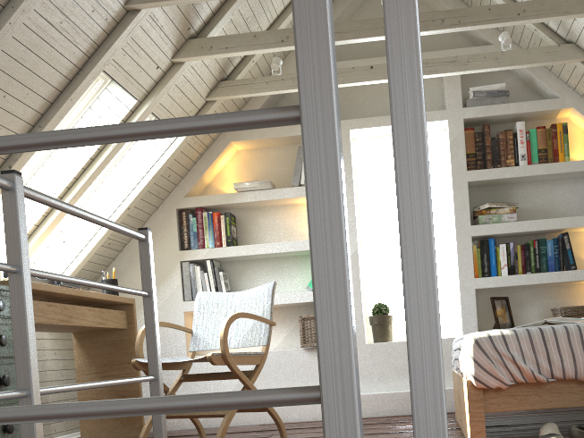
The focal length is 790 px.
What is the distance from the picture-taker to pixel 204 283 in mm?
5027

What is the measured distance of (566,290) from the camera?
15.9ft

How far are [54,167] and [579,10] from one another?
102 inches

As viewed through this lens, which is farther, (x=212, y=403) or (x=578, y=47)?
(x=578, y=47)

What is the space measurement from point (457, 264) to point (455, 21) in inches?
60.4

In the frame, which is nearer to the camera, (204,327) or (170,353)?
(204,327)

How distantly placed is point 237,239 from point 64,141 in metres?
4.49

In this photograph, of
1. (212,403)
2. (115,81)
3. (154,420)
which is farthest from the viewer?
(115,81)

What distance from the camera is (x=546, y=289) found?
486 cm

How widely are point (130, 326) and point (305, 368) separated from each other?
1.09m

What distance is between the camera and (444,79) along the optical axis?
16.6 feet

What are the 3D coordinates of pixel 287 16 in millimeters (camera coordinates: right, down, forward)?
(-17, -1104, 4676)

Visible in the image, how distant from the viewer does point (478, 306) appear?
4913 mm

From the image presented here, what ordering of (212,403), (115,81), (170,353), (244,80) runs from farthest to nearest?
(170,353) > (244,80) > (115,81) > (212,403)

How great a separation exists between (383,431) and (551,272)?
1.61m

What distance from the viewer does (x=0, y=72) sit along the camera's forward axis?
312cm

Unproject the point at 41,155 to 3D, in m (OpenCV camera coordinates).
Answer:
(-1.22, -0.29, 4.06)

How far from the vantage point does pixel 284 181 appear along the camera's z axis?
524 cm

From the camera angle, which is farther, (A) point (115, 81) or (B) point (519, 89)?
(B) point (519, 89)

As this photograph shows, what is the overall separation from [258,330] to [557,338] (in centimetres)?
157

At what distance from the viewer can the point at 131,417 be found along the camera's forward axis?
446 centimetres

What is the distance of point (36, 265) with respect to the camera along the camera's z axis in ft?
15.4

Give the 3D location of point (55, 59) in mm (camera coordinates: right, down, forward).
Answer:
(-923, -607, 3323)
